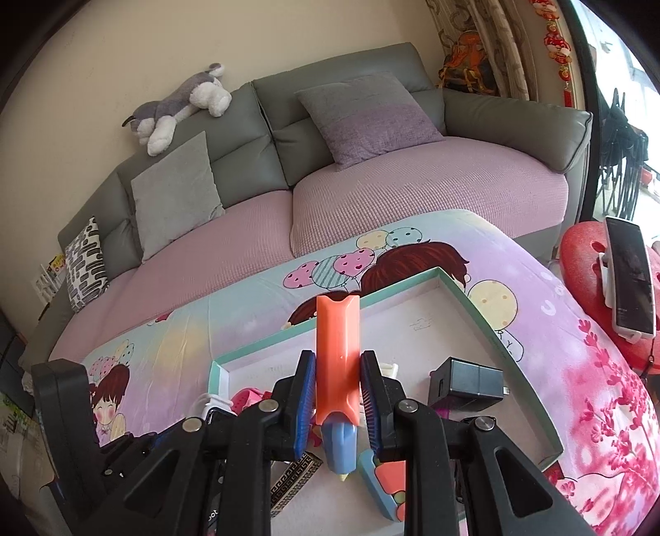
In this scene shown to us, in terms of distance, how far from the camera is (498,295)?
241 millimetres

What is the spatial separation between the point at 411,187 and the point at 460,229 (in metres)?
0.209

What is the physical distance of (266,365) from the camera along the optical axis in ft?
0.934

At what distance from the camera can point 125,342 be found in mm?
434

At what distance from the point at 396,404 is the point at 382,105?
3.034 ft

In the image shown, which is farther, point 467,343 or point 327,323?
point 467,343

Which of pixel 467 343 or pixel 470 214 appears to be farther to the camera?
pixel 470 214

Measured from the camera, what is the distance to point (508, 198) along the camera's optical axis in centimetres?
45.9

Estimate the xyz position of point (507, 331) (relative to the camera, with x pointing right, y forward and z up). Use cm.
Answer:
(17.1, 20.8, -4.0)

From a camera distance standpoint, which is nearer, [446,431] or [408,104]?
[446,431]

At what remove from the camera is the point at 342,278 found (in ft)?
1.157

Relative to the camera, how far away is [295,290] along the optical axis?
369mm

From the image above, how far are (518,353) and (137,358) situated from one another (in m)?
0.598

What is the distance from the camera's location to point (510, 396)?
0.557 feet

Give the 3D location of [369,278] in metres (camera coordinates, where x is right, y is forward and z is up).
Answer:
(0.047, 0.338, 0.018)

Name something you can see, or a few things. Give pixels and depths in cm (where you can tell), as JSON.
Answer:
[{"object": "phone", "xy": [629, 276]}, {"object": "black charger", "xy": [466, 384], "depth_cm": 15.4}, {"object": "tray", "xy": [453, 323], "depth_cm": 24.3}, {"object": "red stool", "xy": [586, 256]}]

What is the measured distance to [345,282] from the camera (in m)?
0.347

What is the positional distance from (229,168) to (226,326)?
76.8 cm
